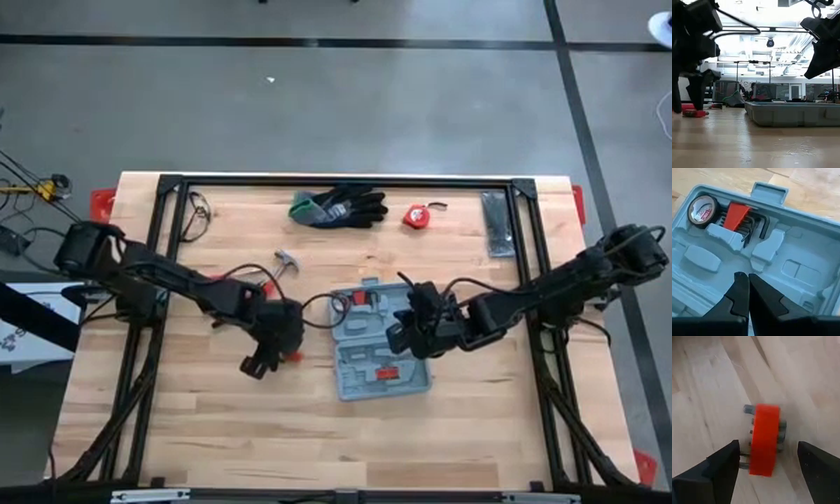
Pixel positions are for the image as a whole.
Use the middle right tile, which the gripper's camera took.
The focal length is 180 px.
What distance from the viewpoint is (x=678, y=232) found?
0.22m

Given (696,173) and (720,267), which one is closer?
(720,267)

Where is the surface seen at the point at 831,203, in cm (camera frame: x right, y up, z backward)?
(8.6, 5.7, -21.5)

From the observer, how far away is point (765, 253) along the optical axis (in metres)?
0.19

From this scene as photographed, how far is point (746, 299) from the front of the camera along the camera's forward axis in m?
0.07

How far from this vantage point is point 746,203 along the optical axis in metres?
0.21

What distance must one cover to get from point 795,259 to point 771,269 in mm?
27

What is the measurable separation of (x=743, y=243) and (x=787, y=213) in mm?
58

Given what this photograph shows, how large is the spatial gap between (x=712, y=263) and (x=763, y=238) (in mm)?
66

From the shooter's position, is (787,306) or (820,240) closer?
(787,306)

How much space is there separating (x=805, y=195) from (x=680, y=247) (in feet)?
0.56

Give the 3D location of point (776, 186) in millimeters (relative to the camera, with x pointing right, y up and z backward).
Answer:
(22, 72, -196)

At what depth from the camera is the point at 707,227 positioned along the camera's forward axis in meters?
0.21

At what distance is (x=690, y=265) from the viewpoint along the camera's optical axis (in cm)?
20.9

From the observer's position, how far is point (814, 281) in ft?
0.60

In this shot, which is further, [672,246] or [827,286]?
[672,246]

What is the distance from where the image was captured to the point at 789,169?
0.24 metres
